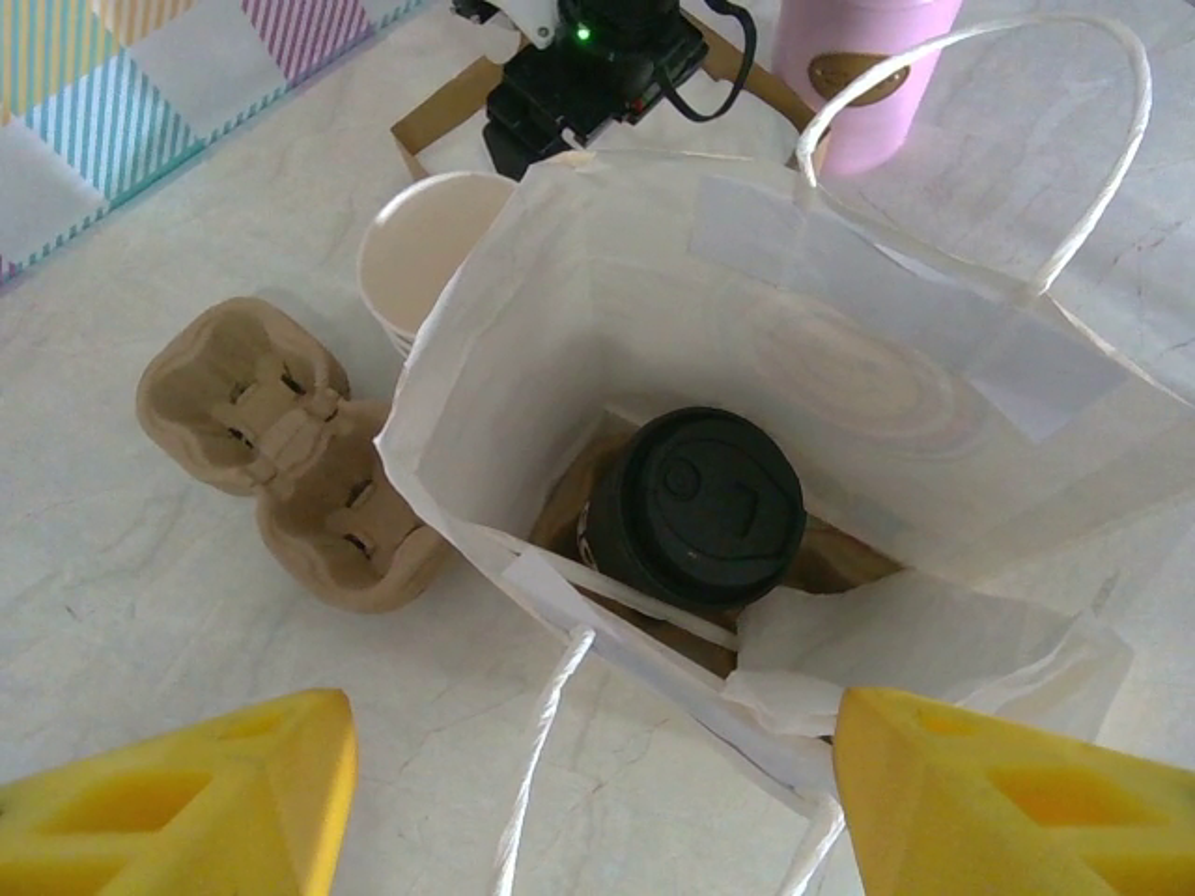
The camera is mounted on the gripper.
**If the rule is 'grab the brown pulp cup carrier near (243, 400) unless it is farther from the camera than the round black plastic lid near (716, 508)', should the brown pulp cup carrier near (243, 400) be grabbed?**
No

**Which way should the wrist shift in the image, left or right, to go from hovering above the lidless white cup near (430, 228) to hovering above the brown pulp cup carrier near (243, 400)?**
Left

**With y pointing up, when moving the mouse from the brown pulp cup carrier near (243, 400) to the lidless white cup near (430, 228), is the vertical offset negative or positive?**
Positive

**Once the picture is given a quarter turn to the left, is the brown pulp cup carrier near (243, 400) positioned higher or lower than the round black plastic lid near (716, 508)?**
Lower

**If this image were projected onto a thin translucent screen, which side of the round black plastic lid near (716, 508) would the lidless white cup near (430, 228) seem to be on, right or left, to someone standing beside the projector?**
Left

